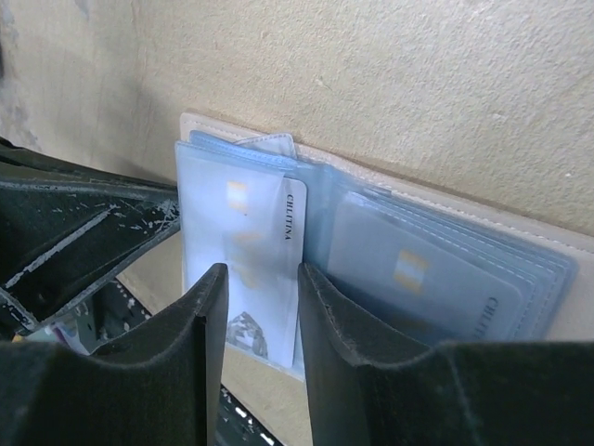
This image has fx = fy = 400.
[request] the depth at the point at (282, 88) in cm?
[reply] 13.4 cm
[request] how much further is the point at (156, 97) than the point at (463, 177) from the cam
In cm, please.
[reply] 7.1 cm
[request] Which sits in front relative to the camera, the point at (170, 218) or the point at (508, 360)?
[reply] the point at (508, 360)
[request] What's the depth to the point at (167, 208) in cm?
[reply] 16.7 cm
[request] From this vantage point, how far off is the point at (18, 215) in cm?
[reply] 14.6 cm
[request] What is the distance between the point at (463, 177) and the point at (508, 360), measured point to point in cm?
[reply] 8.2 cm
